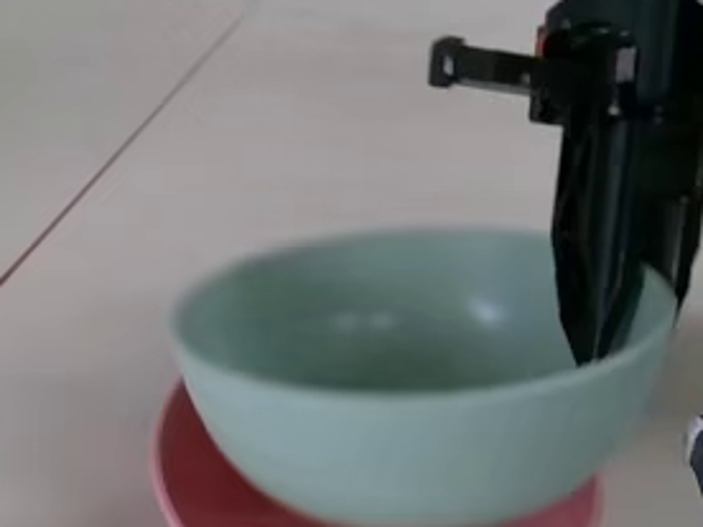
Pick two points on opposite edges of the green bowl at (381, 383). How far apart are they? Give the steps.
Physical span ≈ 10.7 cm
Edges: (187, 383), (655, 383)
Span in the image = 655 − 187 = 468 px
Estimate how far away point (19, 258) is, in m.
0.42
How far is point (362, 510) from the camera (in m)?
0.23
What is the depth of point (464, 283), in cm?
28.9
